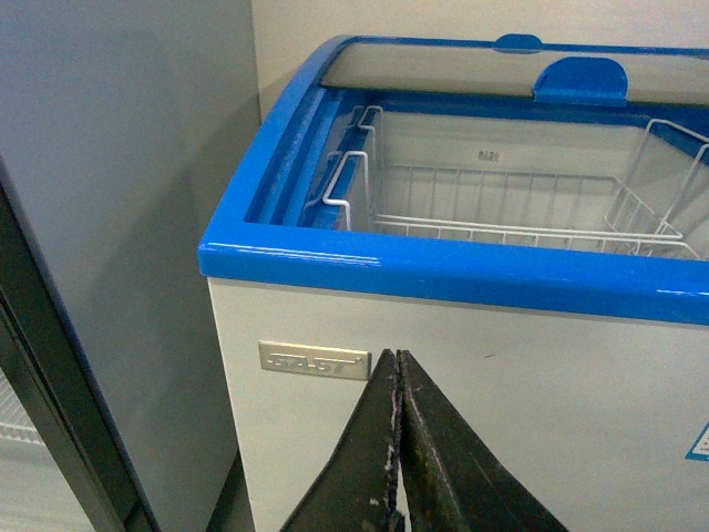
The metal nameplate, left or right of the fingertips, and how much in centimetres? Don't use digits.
left by three centimetres
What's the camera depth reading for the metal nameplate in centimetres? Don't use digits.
twenty-nine centimetres
